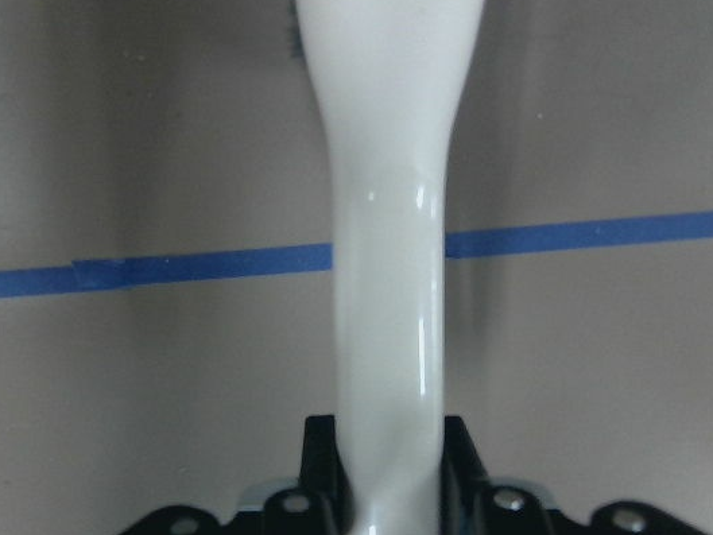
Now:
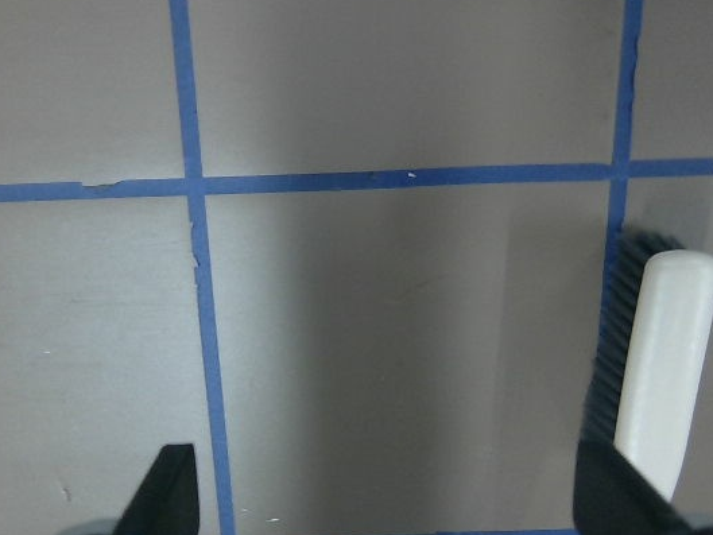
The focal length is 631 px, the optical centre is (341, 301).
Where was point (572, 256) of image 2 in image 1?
out of view
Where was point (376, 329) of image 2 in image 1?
out of view
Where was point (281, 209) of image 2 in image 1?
out of view
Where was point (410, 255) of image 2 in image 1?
out of view
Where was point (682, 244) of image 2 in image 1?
out of view
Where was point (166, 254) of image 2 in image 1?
out of view
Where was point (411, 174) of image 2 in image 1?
out of view
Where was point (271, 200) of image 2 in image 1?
out of view
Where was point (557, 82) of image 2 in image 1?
out of view
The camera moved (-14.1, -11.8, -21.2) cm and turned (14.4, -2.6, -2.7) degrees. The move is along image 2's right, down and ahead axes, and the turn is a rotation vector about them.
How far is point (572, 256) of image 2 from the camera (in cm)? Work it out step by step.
In image 1: out of view, so can't triangulate
Depth ~ 37.0 cm
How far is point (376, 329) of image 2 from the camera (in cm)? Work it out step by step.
In image 1: out of view, so can't triangulate
Depth ~ 38.1 cm
